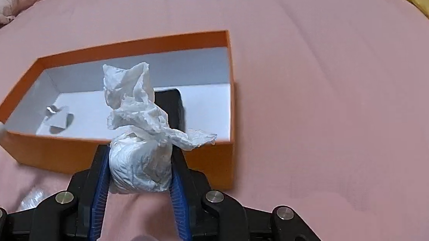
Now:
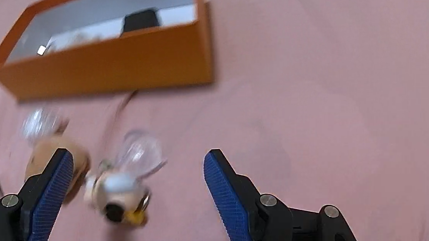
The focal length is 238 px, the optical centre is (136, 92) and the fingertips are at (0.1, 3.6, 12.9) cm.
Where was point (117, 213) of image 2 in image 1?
out of view
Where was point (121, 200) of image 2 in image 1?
out of view
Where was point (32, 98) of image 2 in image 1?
[33, 166]
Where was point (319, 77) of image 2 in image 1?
[344, 186]
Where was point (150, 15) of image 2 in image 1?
[174, 96]
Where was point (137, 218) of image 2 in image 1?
out of view
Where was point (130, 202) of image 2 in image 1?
out of view
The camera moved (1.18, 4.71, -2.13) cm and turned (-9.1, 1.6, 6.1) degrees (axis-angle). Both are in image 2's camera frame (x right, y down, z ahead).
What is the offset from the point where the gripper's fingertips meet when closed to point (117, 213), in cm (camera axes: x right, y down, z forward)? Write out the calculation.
In image 1: out of view, so can't triangulate
Depth ≈ 12.7 cm
Right of the camera ≈ -1.1 cm
Down from the camera ≈ 7.2 cm
From the fingertips = (right, down, depth) − fingertips = (-1.1, 7.2, 12.7) − (0.1, 3.6, 12.9) = (-1.2, 3.6, -0.2) cm
Between the fingers? no
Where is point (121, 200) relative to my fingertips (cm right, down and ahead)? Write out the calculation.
In image 1: out of view, so can't triangulate
Depth ≈ 13.2 cm
Right of the camera ≈ -0.9 cm
Down from the camera ≈ 6.5 cm
From the fingertips = (right, down, depth) − fingertips = (-0.9, 6.5, 13.2) − (0.1, 3.6, 12.9) = (-1.0, 2.9, 0.3) cm
Between the fingers? no
